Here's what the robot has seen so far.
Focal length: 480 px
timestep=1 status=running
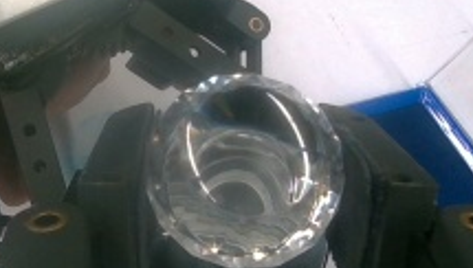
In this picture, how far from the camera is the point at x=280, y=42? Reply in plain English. From the lens, the point at x=280, y=42 is about 30.0 centimeters away.
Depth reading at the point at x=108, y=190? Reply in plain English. Measured from the camera, the point at x=108, y=190 is 6.9 centimeters away.
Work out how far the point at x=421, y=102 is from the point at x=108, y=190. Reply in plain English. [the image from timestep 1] The point at x=421, y=102 and the point at x=108, y=190 are 23.2 centimeters apart.
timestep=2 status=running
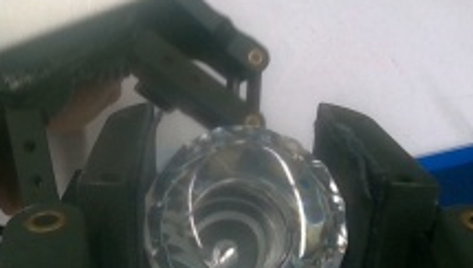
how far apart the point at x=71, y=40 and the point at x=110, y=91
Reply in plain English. distance from the point at x=71, y=40 to the point at x=110, y=91 is roughly 4.4 centimeters
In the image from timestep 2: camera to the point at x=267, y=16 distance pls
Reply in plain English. From the lens, the point at x=267, y=16 is about 32.2 centimeters away.
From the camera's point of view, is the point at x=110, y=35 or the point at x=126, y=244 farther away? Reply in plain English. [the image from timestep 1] Of the point at x=126, y=244 and the point at x=110, y=35, the one farther from the camera is the point at x=110, y=35.
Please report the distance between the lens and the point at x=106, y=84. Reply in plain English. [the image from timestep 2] The distance between the camera and the point at x=106, y=84 comes out to 16.1 centimeters.
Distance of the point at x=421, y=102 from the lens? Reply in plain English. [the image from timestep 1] The distance between the lens and the point at x=421, y=102 is 26.7 centimeters.
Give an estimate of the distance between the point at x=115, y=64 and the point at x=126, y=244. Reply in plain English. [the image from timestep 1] Straight-line distance, the point at x=115, y=64 to the point at x=126, y=244: 21.8 centimeters.
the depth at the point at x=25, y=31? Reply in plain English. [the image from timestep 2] The point at x=25, y=31 appears at a camera distance of 8.6 centimeters.
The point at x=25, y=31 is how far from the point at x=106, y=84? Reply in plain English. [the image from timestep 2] distance from the point at x=106, y=84 to the point at x=25, y=31 is roughly 7.5 centimeters
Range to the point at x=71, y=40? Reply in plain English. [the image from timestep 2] From where the picture was taken, the point at x=71, y=40 is about 12.7 centimeters away.
